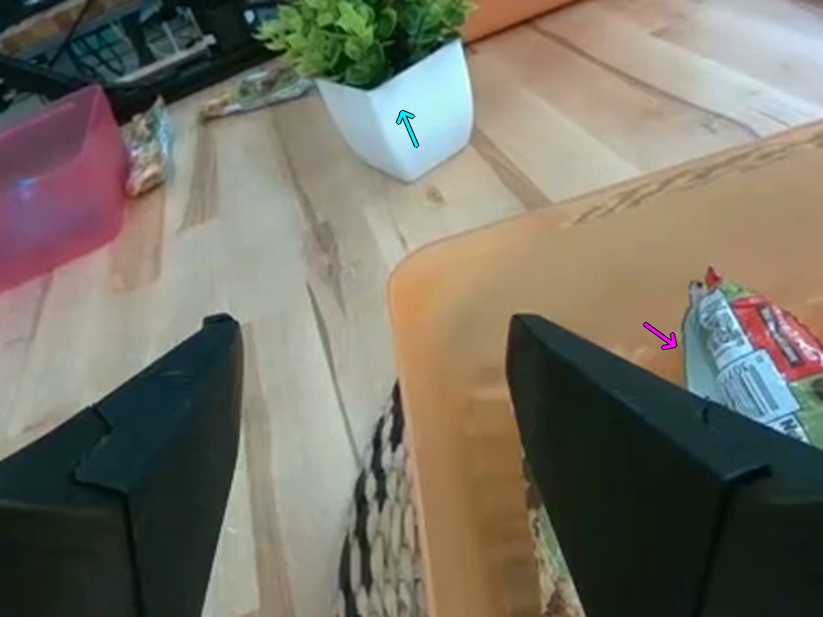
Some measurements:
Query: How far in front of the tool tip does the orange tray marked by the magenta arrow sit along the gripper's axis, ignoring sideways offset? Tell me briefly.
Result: 4.7 inches from the fingertips.
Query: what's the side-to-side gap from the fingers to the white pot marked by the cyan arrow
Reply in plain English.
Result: Roughly 1.2 inches right for the white pot marked by the cyan arrow.
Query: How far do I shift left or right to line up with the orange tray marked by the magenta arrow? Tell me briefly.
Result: Estimate: 4.5 inches right.
